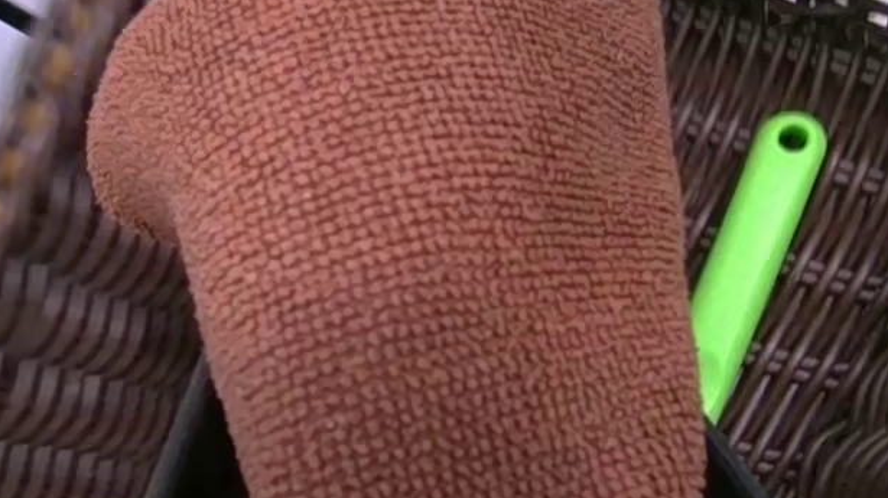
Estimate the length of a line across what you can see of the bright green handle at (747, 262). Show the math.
Actual size ≈ 1.5 cm
Edge pixels: (711, 249), (778, 275)
Apparent size = √((778 − 711)² + (275 − 249)²) = 72 px
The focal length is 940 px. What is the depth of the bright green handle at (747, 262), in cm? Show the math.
Depth = focal length × actual size ÷ apparent size = 940 × 1.5 ÷ 72 = 19.6 cm
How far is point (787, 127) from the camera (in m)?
0.20
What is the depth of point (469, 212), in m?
0.07
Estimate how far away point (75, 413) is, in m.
0.21
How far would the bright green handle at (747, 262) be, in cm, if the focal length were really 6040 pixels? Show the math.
Depth = focal length × actual size ÷ apparent size = 6040 × 1.5 ÷ 72 = 125.8 cm
